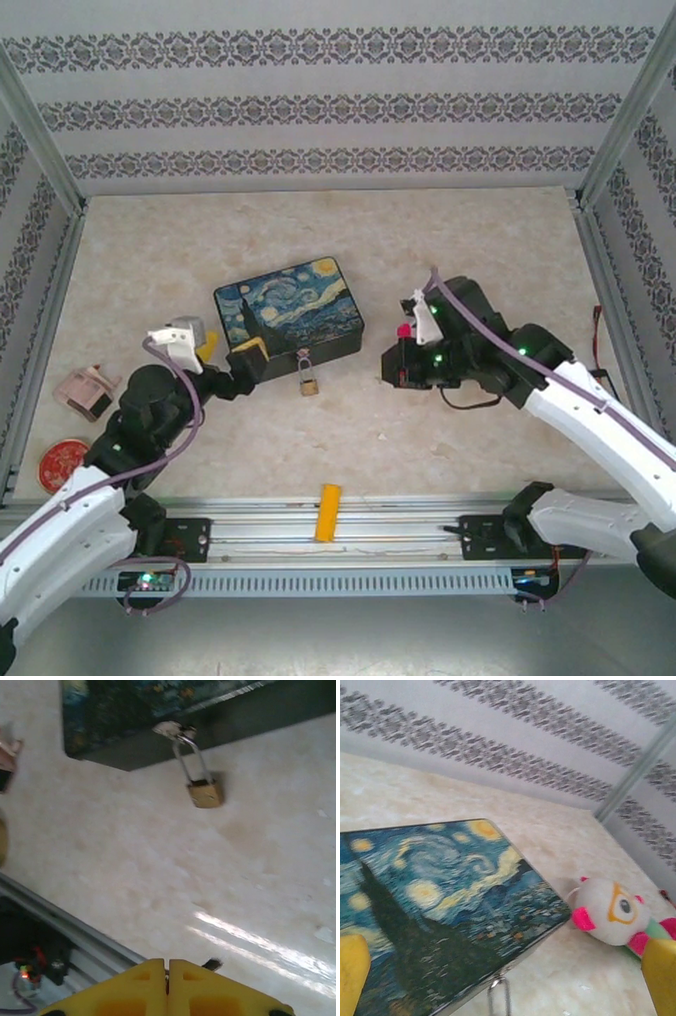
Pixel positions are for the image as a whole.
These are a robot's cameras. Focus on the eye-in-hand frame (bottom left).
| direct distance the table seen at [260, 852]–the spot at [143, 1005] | 23.7 centimeters |
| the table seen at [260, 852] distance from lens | 28.6 centimeters |
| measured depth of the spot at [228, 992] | 7.0 centimeters |
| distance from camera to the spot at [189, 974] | 8.0 centimeters |
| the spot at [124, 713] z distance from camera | 26.8 centimeters |
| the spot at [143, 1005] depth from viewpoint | 6.8 centimeters |
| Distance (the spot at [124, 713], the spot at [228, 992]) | 25.0 centimeters |
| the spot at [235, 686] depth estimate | 21.0 centimeters |
